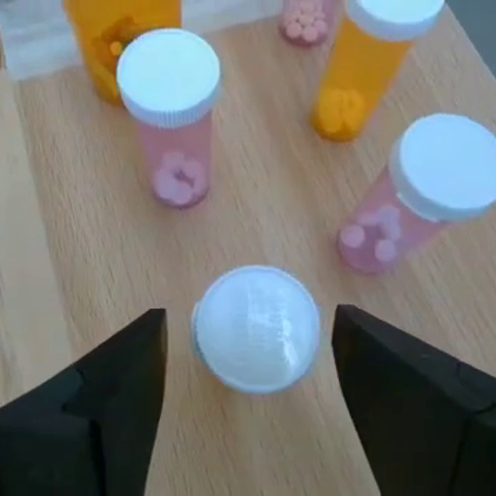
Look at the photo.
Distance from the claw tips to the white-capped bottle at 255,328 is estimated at 1.9 centimetres.
